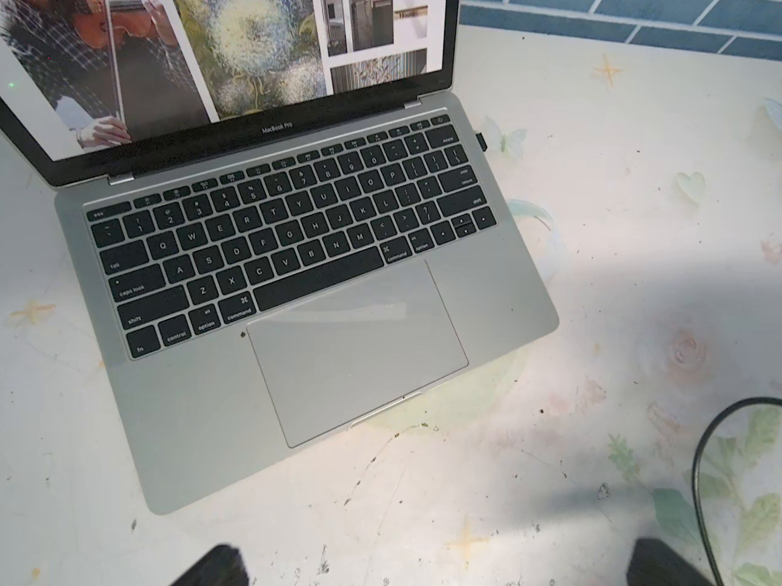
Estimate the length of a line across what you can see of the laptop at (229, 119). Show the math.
True size ≈ 31.1 cm
Opposite edges: (55, 203), (457, 12)
Size in pixels = √((457 − 55)² + (203 − 12)²) = 445 px
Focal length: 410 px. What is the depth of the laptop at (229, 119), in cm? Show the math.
Distance = focal length × true size ÷ size in pixels = 410 × 31.1 ÷ 445 = 28.7 cm
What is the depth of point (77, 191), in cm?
28.2
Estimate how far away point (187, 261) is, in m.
0.285
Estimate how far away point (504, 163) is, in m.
0.361
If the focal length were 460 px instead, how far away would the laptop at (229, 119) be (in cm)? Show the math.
Distance = focal length × true size ÷ size in pixels = 460 × 31.1 ÷ 445 = 32.1 cm
